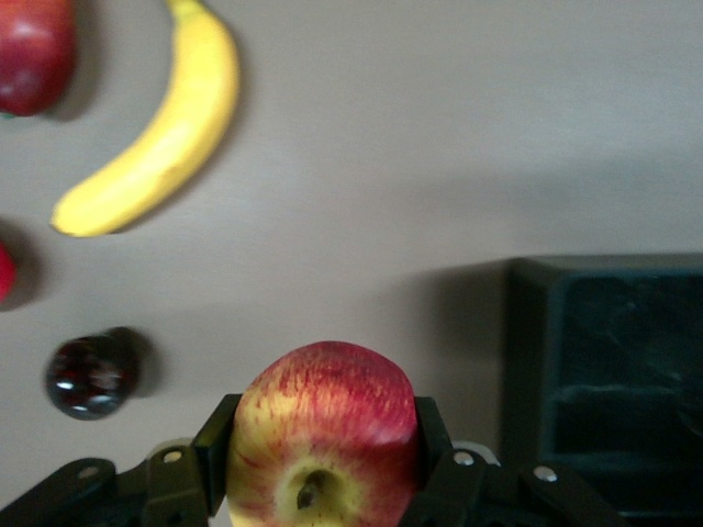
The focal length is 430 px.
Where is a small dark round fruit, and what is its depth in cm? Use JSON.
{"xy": [91, 373], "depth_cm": 29.4}
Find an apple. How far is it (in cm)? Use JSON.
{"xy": [324, 433], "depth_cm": 12.4}
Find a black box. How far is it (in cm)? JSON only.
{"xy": [615, 373], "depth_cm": 33.4}
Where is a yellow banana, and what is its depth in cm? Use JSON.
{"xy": [166, 132], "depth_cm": 27.3}
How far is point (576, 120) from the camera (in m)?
0.301
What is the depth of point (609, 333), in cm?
32.8
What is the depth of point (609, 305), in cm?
32.3
